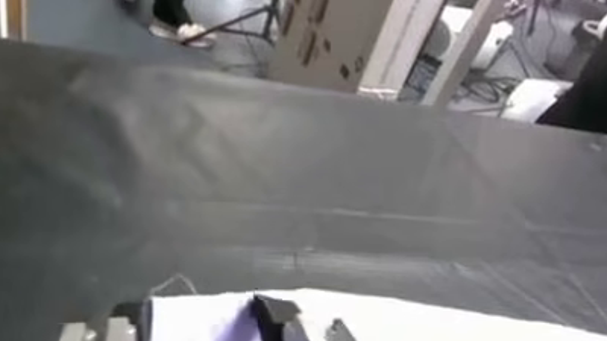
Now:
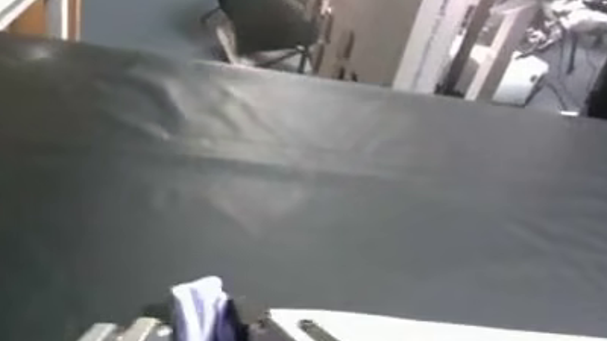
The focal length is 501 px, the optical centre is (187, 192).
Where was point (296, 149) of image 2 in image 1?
[288, 183]
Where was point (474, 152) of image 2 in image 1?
[509, 181]
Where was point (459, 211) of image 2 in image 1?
[509, 283]
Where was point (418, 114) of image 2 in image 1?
[434, 123]
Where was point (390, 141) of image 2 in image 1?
[407, 167]
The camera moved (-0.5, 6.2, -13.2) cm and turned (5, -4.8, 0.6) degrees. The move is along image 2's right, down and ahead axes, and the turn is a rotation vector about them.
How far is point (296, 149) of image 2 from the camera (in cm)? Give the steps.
Match in image 1: (288, 183)
Lens distortion: small
Without the rotation = (288, 183) rotated by (-5, 4.8, -0.6) degrees = (333, 226)
Disparity in y = 226 - 149 = 77 px
Pixels from centre = 226 - 192 = 34 px
Depth = (focal length * move down - pixels from centre * move ahead) / disparity = (501 * 6.2 - 34 * (-13.2)) / 77 = (3106.2 - (-448.8)) / 77 = 3555 / 77 = 46.2 cm
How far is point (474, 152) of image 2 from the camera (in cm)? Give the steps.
Match in image 1: (509, 181)
Lens distortion: small
Without the rotation = (509, 181) rotated by (-5, 4.8, -0.6) degrees = (573, 222)
Disparity in x = 573 - 474 = 99 px
Pixels from centre = 573 - 187 = 386 px
Depth = (focal length * move right - pixels from centre * move ahead) / disparity = (501 * (-0.5) - 386 * (-13.2)) / 99 = (-250.5 - (-5095.2)) / 99 = 4844.7 / 99 = 48.9 cm
